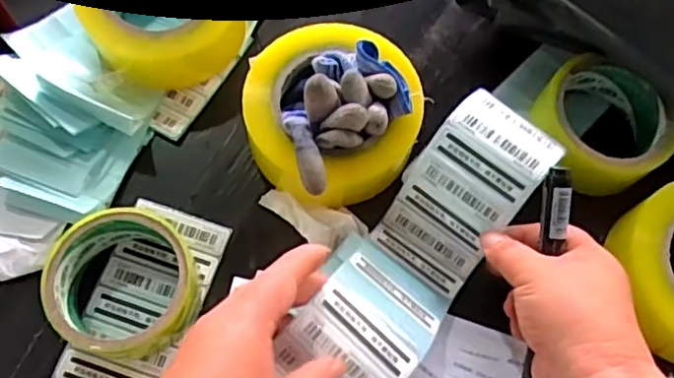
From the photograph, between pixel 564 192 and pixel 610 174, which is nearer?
pixel 564 192

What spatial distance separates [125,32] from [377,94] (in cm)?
18.4

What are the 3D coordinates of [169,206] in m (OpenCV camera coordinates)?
(-0.120, 0.012, 0.450)

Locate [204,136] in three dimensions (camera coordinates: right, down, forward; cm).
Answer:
(-10.1, -4.0, 48.0)

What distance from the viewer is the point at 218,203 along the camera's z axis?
0.457 m

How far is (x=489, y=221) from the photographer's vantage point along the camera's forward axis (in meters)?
0.412

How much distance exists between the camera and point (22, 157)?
44.6 centimetres

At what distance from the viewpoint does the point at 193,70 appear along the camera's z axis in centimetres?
47.6

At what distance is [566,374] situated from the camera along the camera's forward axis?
32.5 centimetres

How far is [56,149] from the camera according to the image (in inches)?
17.51

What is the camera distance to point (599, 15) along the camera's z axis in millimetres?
440

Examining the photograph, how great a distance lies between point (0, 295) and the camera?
0.422 meters

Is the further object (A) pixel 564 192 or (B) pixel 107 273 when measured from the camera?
(B) pixel 107 273

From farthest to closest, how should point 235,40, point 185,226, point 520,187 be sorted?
1. point 235,40
2. point 185,226
3. point 520,187

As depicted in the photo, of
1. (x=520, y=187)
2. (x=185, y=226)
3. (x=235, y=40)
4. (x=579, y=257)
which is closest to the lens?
(x=579, y=257)

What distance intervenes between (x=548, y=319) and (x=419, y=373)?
4.18 inches

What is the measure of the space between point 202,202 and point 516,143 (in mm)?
224

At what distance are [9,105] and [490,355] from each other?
1.256ft

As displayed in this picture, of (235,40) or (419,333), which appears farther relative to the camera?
(235,40)

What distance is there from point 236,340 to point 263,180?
0.182m

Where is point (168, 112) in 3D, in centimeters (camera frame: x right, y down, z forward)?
(-12.8, -5.8, 47.5)

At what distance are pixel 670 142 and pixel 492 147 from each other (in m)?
0.141

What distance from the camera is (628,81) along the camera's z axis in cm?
46.8
